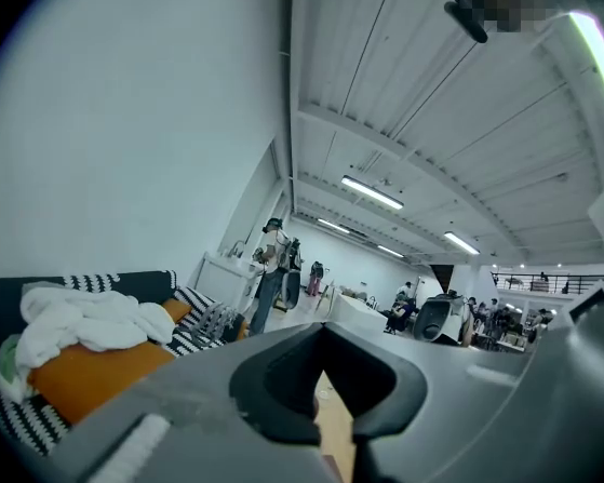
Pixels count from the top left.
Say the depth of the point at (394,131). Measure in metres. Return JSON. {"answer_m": 1.526}
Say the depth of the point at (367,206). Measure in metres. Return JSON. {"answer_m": 3.374}
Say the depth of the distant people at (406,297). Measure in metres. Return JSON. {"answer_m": 3.102}
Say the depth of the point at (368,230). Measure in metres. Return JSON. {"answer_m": 4.303}
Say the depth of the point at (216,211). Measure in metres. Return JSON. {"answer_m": 1.425}
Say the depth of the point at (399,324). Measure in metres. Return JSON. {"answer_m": 2.949}
